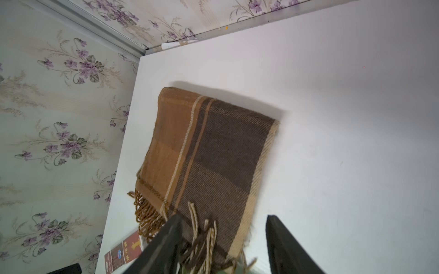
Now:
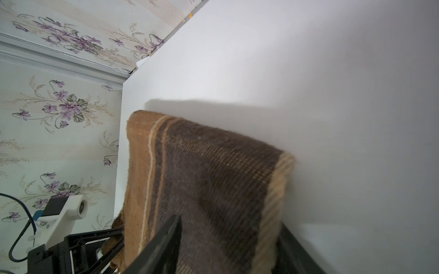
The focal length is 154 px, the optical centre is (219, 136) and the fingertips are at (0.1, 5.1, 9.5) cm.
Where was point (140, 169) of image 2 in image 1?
[177, 127]
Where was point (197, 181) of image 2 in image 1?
[233, 130]
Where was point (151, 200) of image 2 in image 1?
[189, 145]
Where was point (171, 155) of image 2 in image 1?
[213, 117]
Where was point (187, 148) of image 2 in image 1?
[227, 114]
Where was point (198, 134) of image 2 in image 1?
[234, 108]
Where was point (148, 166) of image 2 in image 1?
[187, 124]
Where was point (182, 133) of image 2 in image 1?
[223, 106]
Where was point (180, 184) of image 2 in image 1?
[219, 132]
